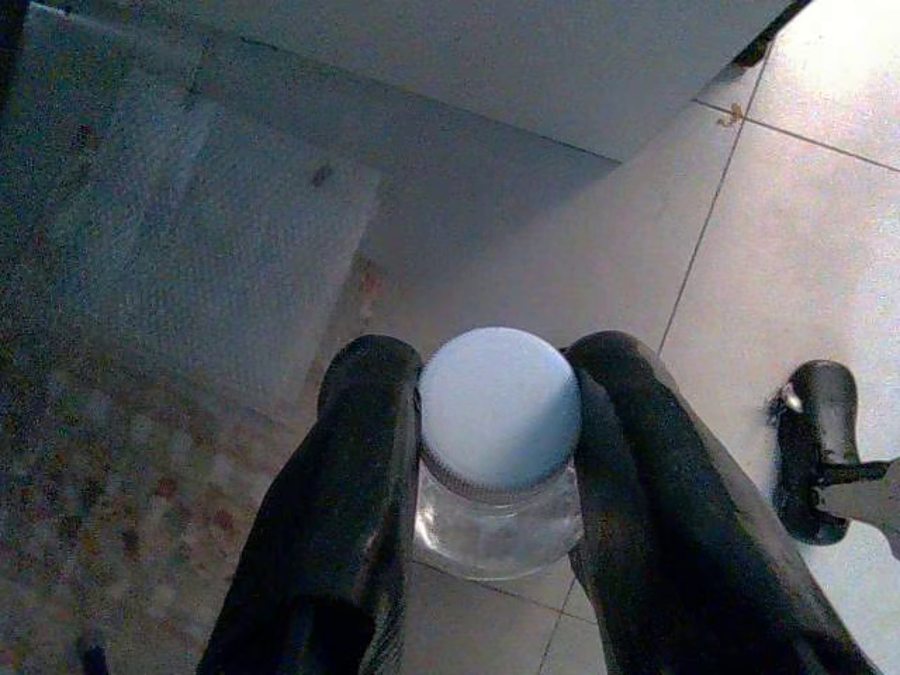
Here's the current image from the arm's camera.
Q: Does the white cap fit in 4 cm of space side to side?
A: Yes.
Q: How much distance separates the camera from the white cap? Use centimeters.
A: 8.7
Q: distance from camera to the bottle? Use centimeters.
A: 8.5
